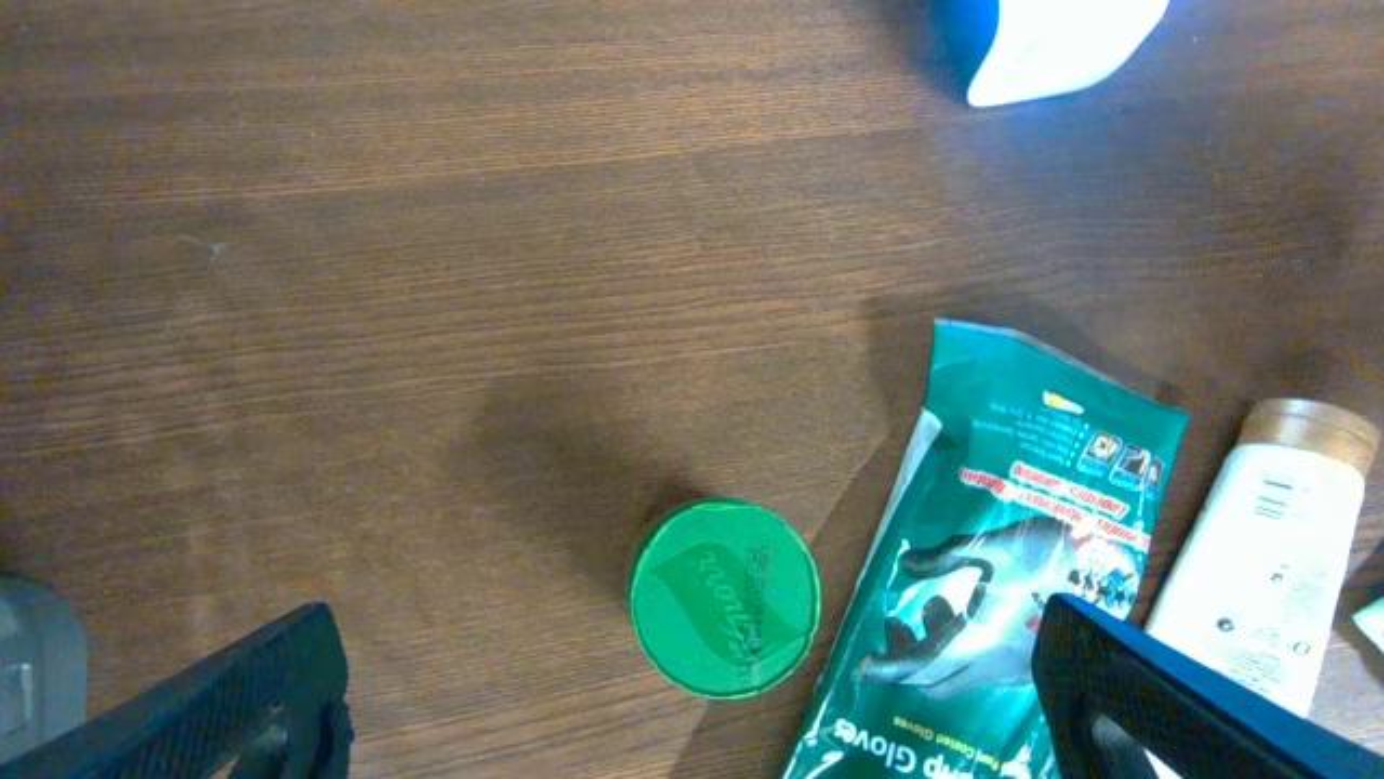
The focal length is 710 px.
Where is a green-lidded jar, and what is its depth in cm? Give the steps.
Position in the image: (723, 576)
Edges: (725, 500), (725, 697)
Size in the image = 697 - 500 = 197 px
Real size ~ 6.7 cm
Distance = focal length * real size / size in the image = 710 * 6.7 / 197 = 24.1 cm
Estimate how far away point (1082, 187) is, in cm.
37.5
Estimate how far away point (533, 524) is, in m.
0.32
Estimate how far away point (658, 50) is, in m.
0.36
